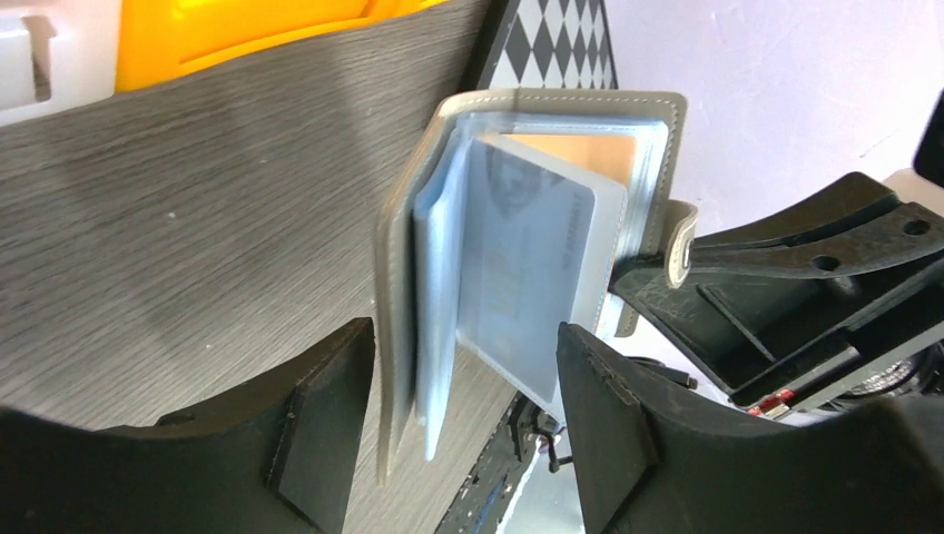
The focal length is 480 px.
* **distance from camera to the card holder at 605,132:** 6in
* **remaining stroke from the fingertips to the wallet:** 1in
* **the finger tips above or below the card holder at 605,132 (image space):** Below
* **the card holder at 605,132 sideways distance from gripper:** 2in to the right
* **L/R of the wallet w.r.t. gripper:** Right
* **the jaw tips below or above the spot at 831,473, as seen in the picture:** Above
